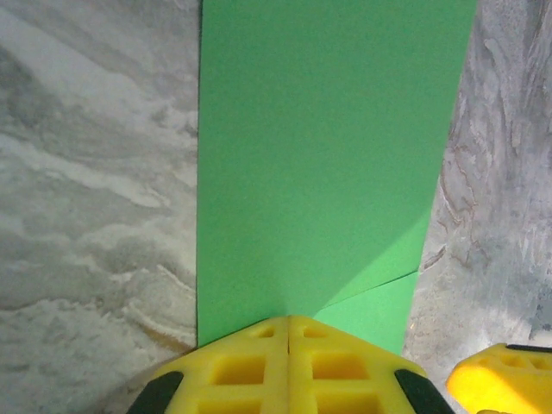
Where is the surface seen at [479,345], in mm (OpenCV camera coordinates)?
(167, 115, 280)

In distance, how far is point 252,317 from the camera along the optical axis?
8.5cm

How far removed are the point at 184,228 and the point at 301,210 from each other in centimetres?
3.3

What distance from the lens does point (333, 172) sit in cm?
9.5

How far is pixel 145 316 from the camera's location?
0.065m

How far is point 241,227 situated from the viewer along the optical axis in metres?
0.076

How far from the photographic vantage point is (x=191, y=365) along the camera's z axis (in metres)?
0.066

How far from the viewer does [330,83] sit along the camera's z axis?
87 mm

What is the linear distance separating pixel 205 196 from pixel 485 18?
0.510 feet

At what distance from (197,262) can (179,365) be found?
20 mm

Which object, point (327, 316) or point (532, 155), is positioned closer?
point (327, 316)

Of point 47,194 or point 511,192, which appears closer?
point 47,194

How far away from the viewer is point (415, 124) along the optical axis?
12.1 cm

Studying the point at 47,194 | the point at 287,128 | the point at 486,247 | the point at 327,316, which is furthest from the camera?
the point at 486,247

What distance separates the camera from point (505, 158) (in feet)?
0.717

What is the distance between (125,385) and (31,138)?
0.048 meters

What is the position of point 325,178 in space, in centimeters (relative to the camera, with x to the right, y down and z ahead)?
(1.2, -0.8, 9.3)

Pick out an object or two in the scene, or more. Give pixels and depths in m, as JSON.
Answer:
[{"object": "green paper", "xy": [318, 155], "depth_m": 0.089}]
